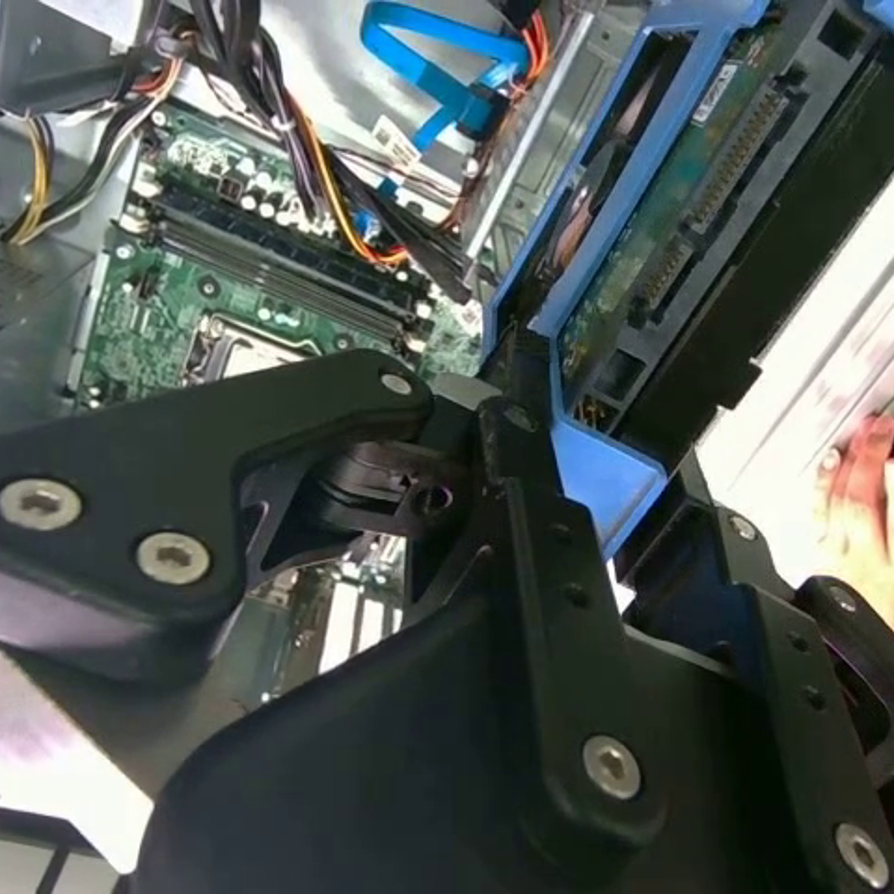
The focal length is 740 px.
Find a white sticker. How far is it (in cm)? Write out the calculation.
Pixel: (390, 138)
Edge pixels: (376, 122), (413, 164)
Size in pixels = sqrt((413 - 376)^2 + (164 - 122)^2) = 56 px
Real size: about 2.6 cm
Distance = focal length * real size / size in pixels = 740 * 2.6 / 56 = 34.4 cm
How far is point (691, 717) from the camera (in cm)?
8.5
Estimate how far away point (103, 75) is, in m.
0.281
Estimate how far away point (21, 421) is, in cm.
38.6
